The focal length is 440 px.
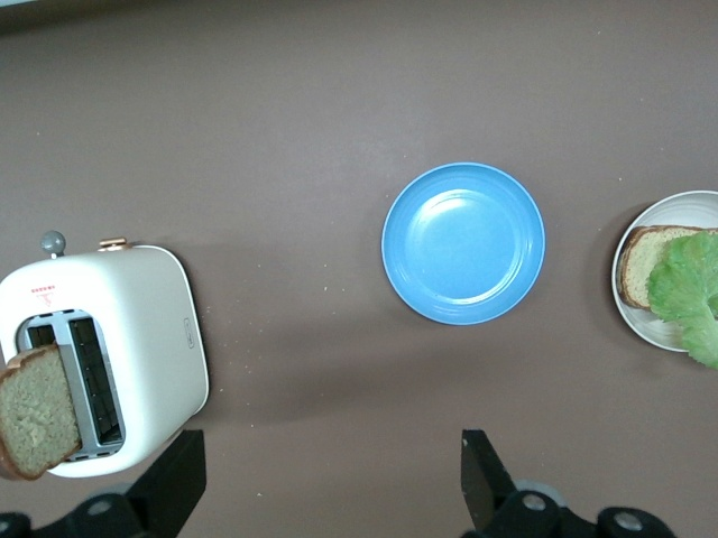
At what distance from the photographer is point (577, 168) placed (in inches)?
21.22

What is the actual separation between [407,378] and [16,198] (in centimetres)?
56.4

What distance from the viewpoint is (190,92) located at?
1.781 feet

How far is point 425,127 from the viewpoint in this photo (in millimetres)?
539

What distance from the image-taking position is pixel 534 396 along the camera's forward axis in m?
0.57

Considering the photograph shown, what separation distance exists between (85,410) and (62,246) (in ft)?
0.54

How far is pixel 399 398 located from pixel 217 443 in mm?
257

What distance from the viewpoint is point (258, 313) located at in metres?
0.57

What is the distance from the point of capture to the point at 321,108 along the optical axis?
540mm

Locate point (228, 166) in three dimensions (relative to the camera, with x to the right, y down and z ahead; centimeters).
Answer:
(-17.1, -13.7, 55.1)

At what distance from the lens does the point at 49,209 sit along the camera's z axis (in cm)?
56.4

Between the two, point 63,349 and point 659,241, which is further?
point 659,241

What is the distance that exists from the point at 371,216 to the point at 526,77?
0.835 ft

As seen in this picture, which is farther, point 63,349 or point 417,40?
point 417,40

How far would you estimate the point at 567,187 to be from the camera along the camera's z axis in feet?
1.78

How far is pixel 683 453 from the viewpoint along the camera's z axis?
1.873ft

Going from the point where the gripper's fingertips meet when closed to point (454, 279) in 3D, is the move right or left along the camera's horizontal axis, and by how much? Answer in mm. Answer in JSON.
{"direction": "right", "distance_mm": 127}

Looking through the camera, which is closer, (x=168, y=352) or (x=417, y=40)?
(x=168, y=352)

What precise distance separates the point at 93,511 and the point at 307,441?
514 mm

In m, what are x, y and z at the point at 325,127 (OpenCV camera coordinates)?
(-0.046, -0.183, 0.542)

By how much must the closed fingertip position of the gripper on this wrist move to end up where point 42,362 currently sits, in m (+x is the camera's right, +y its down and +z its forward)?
(-0.287, 0.020, 0.235)

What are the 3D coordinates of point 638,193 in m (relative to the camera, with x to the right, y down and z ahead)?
(0.346, -0.101, 0.540)

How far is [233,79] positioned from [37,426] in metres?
0.43

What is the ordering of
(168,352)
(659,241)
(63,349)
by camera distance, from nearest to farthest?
(63,349)
(168,352)
(659,241)

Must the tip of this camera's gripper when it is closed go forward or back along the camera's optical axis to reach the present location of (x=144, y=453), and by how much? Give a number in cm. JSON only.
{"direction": "forward", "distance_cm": 26.7}

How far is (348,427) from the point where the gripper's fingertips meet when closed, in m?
0.44

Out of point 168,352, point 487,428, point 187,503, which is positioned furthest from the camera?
point 487,428
